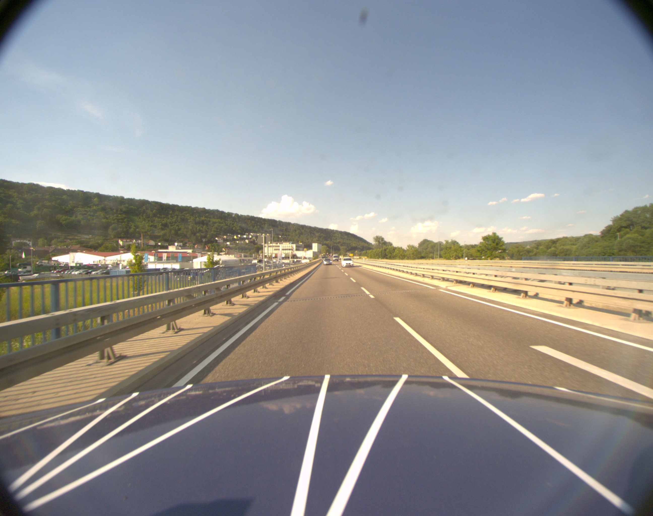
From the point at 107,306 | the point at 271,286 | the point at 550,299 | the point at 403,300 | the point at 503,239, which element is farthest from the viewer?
the point at 503,239

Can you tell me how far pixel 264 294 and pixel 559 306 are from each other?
32.2ft

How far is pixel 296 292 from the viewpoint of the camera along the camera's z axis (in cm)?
1151

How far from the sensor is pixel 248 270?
12296mm

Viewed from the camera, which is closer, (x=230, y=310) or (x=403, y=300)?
(x=230, y=310)

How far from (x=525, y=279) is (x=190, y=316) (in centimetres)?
1125

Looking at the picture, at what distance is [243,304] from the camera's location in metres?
8.17

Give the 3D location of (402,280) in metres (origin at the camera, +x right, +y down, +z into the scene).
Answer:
(5.70, 1.53, 17.53)

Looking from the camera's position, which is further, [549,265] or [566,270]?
[549,265]

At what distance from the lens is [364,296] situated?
10.9 metres

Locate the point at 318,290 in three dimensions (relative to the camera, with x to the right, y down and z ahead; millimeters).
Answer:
(-457, 1563, 11810)

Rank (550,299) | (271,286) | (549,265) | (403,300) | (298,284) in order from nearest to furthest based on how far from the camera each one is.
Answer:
(550,299)
(403,300)
(271,286)
(298,284)
(549,265)

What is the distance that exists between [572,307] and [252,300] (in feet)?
31.1

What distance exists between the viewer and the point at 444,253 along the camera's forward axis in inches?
2546

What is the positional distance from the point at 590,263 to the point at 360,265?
121 feet

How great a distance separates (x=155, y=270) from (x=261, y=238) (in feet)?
143

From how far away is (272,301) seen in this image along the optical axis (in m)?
9.07

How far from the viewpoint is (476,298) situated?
905cm

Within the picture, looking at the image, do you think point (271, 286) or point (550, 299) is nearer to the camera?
point (550, 299)

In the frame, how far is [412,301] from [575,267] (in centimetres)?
1517

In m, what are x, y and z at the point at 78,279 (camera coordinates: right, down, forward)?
(-46.80, 3.54, 43.01)

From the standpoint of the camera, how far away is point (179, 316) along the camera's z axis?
4416mm

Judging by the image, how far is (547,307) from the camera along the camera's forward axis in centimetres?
733
